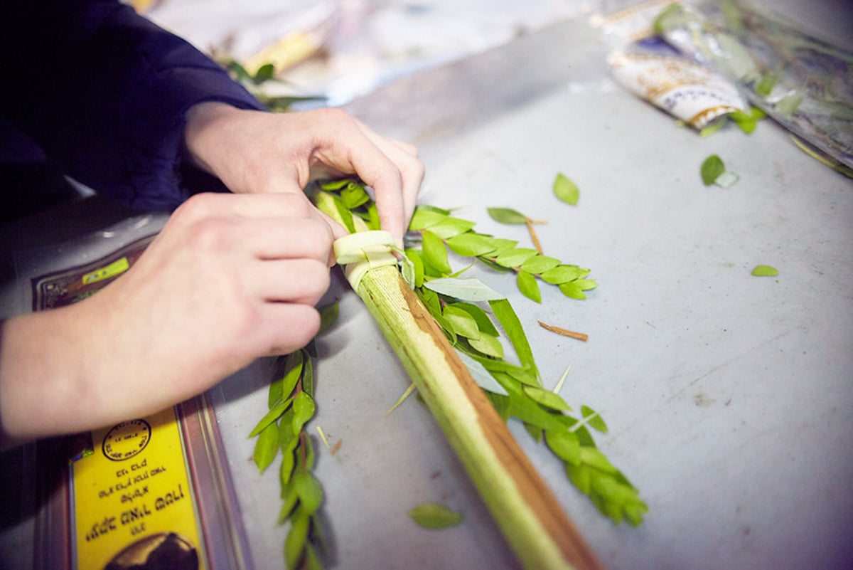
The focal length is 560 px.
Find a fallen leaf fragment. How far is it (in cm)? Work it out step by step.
Position in the image: (434, 515)
Edge pixels: (409, 513), (461, 519)
Size in pixels = √((461 − 409)² + (519 − 513)²) = 52 px
Actual size ≈ 2.4 cm
Depth = focal length × actual size / size in pixels = 560 × 2.4 / 52 = 25.8 cm
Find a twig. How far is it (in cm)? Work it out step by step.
Position in the image: (564, 332)
Edge pixels: (537, 322), (588, 339)
Size in pixels = √((588 − 537)² + (339 − 322)²) = 54 px
Actual size ≈ 2.9 cm
Depth = focal length × actual size / size in pixels = 560 × 2.9 / 54 = 30.1 cm
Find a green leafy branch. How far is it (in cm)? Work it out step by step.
Position in the image: (486, 334)
Edge pixels: (350, 180), (640, 521)
Size in pixels = √((640 − 350)² + (521 − 180)²) = 448 px
Actual size ≈ 23.3 cm
Depth = focal length × actual size / size in pixels = 560 × 23.3 / 448 = 29.1 cm
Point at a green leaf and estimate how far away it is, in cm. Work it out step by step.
Position in the image: (463, 289)
Edge pixels: (424, 282), (505, 296)
Size in pixels = √((505 − 424)² + (296 − 282)²) = 82 px
Actual size ≈ 4.4 cm
Depth = focal length × actual size / size in pixels = 560 × 4.4 / 82 = 30.0 cm
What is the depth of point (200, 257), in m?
0.238
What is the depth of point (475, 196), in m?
0.385
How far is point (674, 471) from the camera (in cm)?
25.9
